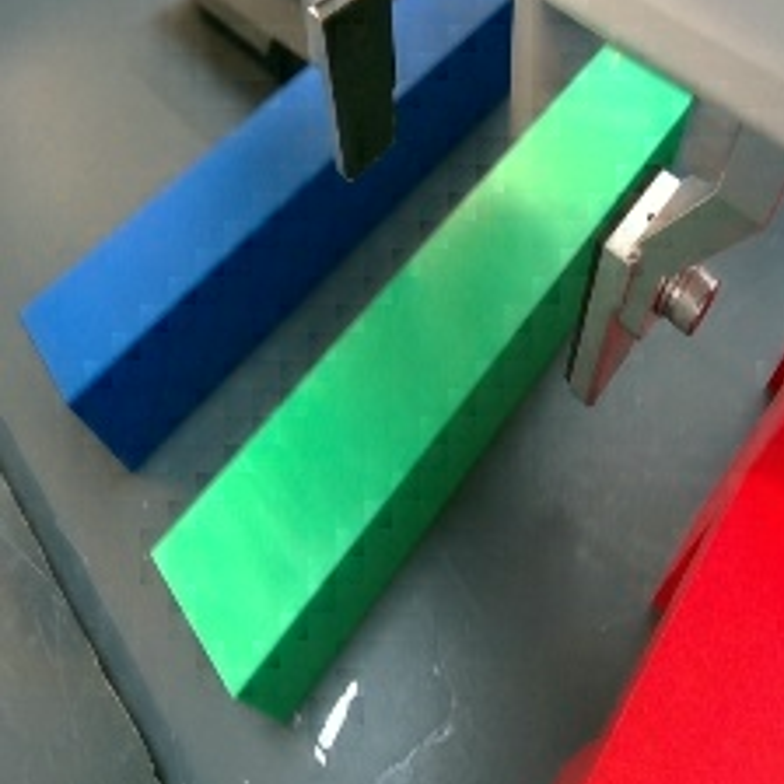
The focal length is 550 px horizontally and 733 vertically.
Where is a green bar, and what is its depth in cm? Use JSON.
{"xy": [281, 558], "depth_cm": 13.3}
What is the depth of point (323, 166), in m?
0.190
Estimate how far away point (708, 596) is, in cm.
9.6
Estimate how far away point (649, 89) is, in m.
0.195
